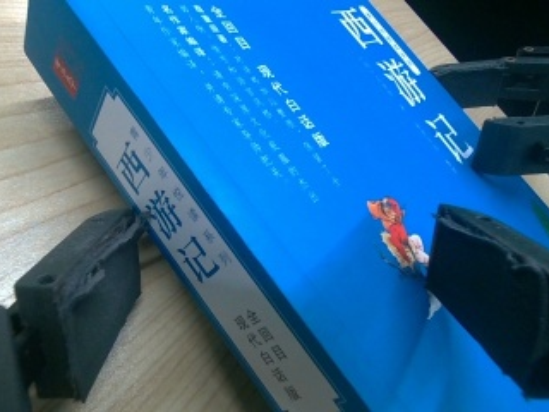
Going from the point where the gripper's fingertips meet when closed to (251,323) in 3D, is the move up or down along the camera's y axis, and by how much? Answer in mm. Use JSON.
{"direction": "down", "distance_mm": 19}

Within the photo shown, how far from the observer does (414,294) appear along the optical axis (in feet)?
0.30

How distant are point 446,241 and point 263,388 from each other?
5.3 cm

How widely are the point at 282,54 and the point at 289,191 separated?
0.166 feet

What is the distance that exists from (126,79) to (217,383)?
0.08 metres

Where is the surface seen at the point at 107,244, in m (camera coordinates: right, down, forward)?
(-0.033, 0.008, 0.070)

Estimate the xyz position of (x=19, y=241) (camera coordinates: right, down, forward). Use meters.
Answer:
(-0.067, 0.009, 0.092)

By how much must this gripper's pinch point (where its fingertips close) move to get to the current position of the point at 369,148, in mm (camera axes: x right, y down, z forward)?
(31, -26, 11)

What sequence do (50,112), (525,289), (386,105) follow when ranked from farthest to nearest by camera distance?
(386,105)
(50,112)
(525,289)

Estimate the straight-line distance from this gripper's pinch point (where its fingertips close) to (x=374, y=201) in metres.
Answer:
0.03

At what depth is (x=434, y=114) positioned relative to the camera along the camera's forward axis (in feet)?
0.57

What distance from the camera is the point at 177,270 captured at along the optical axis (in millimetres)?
87

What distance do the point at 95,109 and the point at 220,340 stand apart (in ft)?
0.24

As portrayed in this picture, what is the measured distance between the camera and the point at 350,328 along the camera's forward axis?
0.07 m

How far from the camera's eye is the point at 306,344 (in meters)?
0.08

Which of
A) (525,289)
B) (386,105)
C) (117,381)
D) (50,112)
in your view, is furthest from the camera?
(386,105)

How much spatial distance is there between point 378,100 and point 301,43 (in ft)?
0.13

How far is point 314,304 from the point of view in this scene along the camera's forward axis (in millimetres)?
72

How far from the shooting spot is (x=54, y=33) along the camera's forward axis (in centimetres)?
8.5

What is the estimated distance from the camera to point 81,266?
6.1 cm

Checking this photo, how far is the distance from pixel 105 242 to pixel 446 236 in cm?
7.5

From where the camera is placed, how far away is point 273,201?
3.11 inches

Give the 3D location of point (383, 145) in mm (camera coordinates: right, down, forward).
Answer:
(37, -21, 131)

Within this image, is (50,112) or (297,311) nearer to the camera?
(297,311)

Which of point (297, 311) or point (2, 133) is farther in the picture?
point (2, 133)

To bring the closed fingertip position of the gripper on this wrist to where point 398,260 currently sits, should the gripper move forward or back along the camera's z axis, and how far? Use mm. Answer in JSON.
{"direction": "back", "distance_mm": 20}
